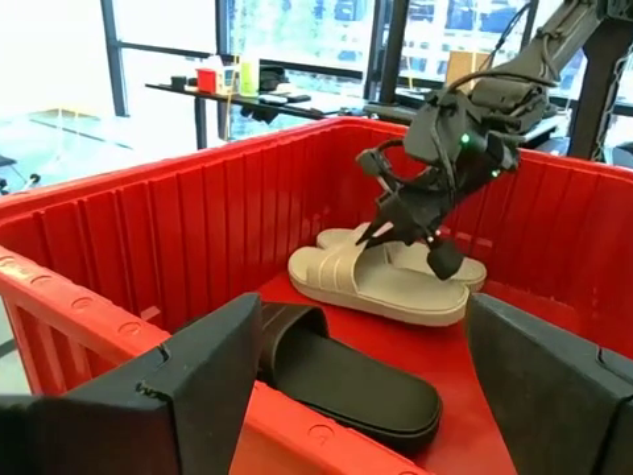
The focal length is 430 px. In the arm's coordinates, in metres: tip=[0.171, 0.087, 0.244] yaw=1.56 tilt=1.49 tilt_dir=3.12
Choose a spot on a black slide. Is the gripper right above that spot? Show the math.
Black slide: at (380, 401)
Going straight down, the gripper lands at: (337, 461)
Error right in the image ~ 0.062 m
Error up in the image ~ 0.185 m
Image right, in the arm's axes = (cos(yaw), sin(yaw)) = (cos(1.56), sin(1.56)) = (0.011, 1.000)
Image up, in the arm's axes = (-sin(yaw), cos(yaw)) = (-1.000, 0.011)
Move = error right * image right + error up * image up = 0.062 * (0.011, 1.000) + 0.185 * (-1.000, 0.011) = (-0.184, 0.064) m
Target = tip + move = (0.171, 0.087) + (-0.184, 0.064) = (-0.013, 0.151) m
Distance to move = sqrt((-0.184)**2 + 0.064**2) = 0.195 m
Lined up (within 0.02 m)? 0.195 >= 0.02, so no
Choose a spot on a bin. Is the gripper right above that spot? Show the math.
Bin: at (114, 252)
Going straight down, the gripper lands at: (337, 461)
Error right in the image ~ -0.167 m
Error up in the image ~ 0.214 m
Image right, in the arm's axes = (cos(yaw), sin(yaw)) = (cos(1.56), sin(1.56)) = (0.011, 1.000)
Image up, in the arm's axes = (-sin(yaw), cos(yaw)) = (-1.000, 0.011)
Move = error right * image right + error up * image up = -0.167 * (0.011, 1.000) + 0.214 * (-1.000, 0.011) = (-0.216, -0.165) m
Target = tip + move = (0.171, 0.087) + (-0.216, -0.165) = (-0.045, -0.078) m
Distance to move = sqrt((-0.216)**2 + (-0.165)**2) = 0.272 m
Lined up (within 0.02 m)? 0.272 >= 0.02, so no
